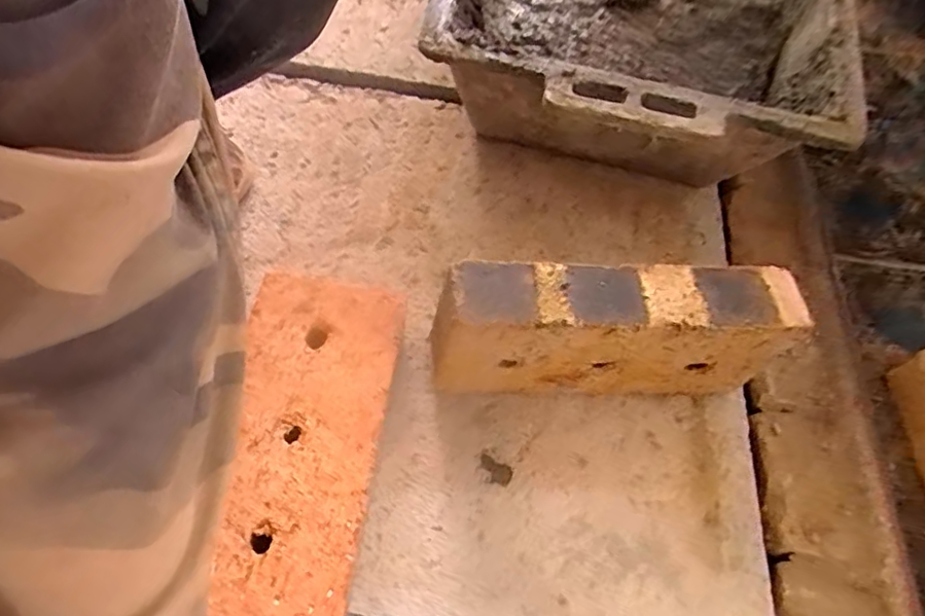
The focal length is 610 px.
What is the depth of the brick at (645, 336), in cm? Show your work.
Edges: (433, 324), (811, 328)
Physical size ≈ 27.4 cm
Apparent size = √((811 - 433)² + (328 - 324)²) = 378 px
Distance from the camera = focal length · physical size / apparent size = 610 · 27.4 / 378 = 44.2 cm
